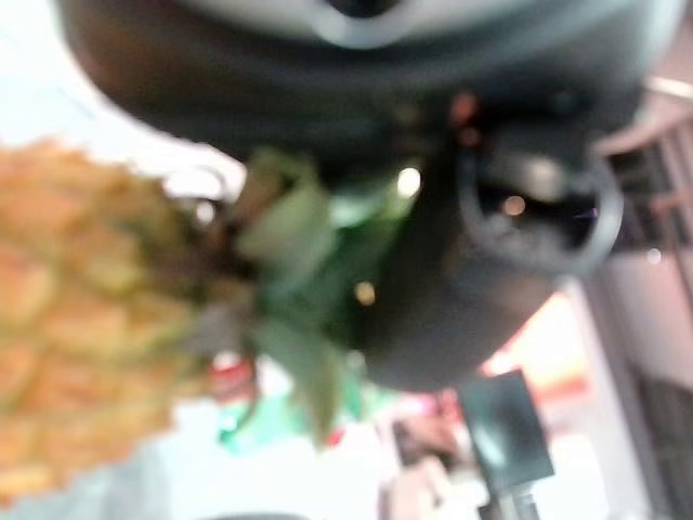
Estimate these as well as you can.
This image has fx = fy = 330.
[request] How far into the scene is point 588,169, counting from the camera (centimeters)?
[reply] 5.6 cm
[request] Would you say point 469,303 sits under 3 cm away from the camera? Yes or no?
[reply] No
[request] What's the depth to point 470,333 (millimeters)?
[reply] 73 mm
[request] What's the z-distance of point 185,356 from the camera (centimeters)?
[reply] 8.7 cm
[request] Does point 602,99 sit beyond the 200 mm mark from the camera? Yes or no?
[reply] No
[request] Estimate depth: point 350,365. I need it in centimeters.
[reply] 10.3 cm
